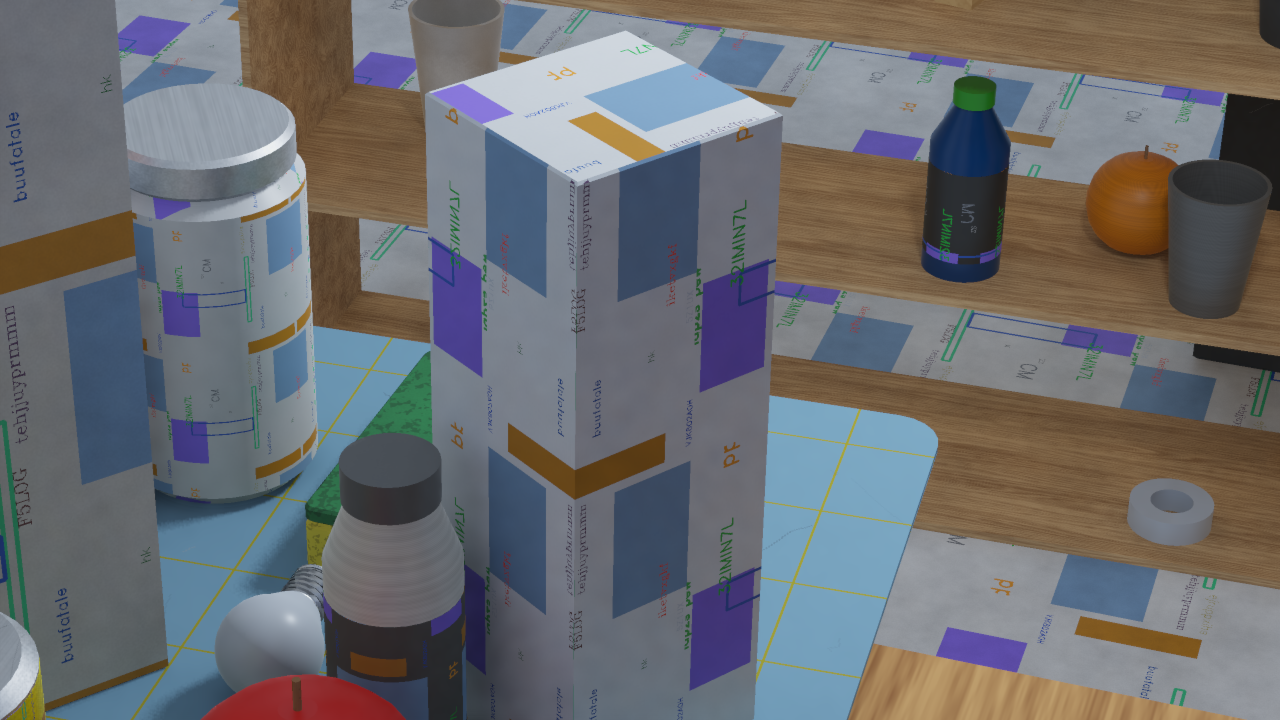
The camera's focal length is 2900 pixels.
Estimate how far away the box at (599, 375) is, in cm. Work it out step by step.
Physical size ~ 10.2 cm
Edges: (431, 375), (770, 375)
Size in the image = 770 - 431 = 339 px
Distance from the camera = focal length * physical size / size in the image = 2900 * 10.2 / 339 = 87.3 cm
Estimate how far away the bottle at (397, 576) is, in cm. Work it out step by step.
Physical size ~ 4.1 cm
Edges: (323, 578), (463, 575)
Size in the image = sqrt((463 - 323)**2 + (578 - 575)**2) = 140 px
Distance from the camera = focal length * physical size / size in the image = 2900 * 4.1 / 140 = 84.9 cm
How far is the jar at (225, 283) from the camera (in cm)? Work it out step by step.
Physical size ~ 14.6 cm
Edges: (210, 84), (243, 500)
Size in the image = sqrt((243 - 210)**2 + (500 - 84)**2) = 417 px
Distance from the camera = focal length * physical size / size in the image = 2900 * 14.6 / 417 = 101.5 cm
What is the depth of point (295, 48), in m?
2.217
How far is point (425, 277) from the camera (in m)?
2.493
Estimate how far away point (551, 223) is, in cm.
79.4
